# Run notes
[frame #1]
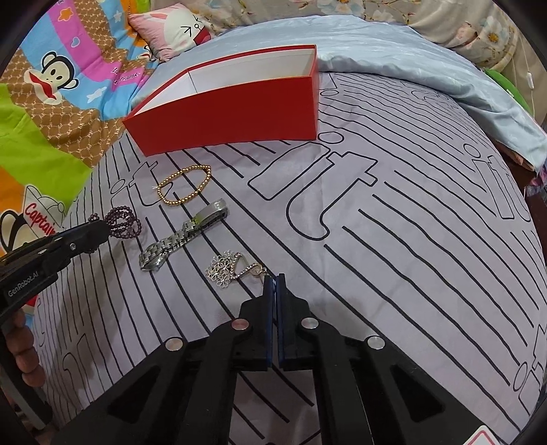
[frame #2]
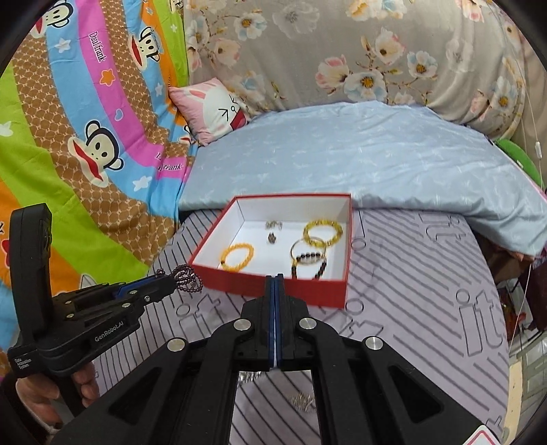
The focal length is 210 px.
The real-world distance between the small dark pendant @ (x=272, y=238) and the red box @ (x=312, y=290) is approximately 6.3 inches.
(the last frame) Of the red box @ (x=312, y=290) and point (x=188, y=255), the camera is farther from point (x=188, y=255).
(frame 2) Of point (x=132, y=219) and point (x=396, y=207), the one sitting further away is point (x=132, y=219).
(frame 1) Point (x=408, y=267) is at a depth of 4.6 inches.
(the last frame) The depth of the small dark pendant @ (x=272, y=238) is 15.4 inches.
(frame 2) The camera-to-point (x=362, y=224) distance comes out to 14.7 inches.
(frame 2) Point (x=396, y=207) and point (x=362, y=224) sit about 3.5 inches from each other.
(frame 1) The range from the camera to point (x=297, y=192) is 6.4 inches.
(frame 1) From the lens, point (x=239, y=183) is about 7.0 inches away.
